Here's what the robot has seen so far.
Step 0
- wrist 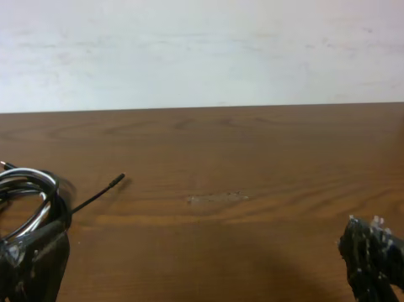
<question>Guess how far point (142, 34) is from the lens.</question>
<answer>53.0 centimeters or so.</answer>
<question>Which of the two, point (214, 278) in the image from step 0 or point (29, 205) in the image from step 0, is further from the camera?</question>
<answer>I think point (29, 205) in the image from step 0.</answer>
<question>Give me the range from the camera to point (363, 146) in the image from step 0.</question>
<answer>Maybe 47.4 centimeters.</answer>
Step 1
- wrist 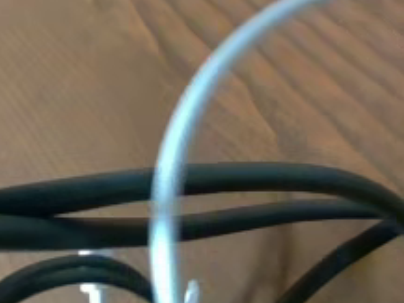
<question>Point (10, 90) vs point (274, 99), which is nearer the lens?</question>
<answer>Point (274, 99) is nearer.</answer>
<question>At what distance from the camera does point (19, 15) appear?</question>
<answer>Looks like 38.7 centimeters.</answer>
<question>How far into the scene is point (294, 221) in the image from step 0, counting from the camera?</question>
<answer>That's 32.7 centimeters.</answer>
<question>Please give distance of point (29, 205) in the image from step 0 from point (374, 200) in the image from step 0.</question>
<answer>~44.8 centimeters</answer>
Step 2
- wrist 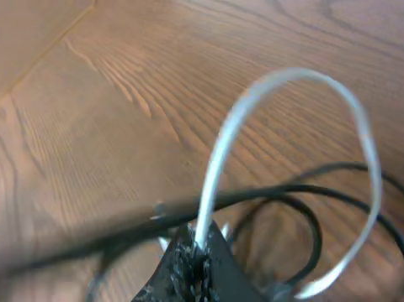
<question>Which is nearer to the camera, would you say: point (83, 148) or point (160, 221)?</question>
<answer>Point (160, 221), I think.</answer>
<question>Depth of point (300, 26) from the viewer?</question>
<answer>Maybe 34.1 centimeters.</answer>
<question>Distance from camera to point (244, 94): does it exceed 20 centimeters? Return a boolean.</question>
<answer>true</answer>
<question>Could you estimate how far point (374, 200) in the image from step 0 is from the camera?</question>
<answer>The depth is 35.7 centimeters.</answer>
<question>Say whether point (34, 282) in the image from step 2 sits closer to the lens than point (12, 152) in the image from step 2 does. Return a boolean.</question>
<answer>true</answer>
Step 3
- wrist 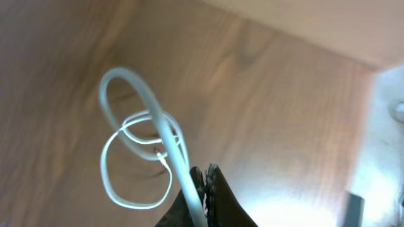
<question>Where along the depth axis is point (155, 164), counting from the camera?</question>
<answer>Roughly 33.1 centimeters.</answer>
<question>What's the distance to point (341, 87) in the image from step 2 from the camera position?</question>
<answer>It's roughly 27.5 centimeters from the lens.</answer>
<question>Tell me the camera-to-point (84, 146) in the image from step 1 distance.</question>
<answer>It's roughly 31.4 centimeters from the lens.</answer>
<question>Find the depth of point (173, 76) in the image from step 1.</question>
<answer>Depth: 31.2 centimeters.</answer>
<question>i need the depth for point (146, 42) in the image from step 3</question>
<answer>36.8 centimeters from the camera.</answer>
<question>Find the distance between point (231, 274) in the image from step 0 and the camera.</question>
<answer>The camera is 26.8 centimeters from point (231, 274) in the image from step 0.</answer>
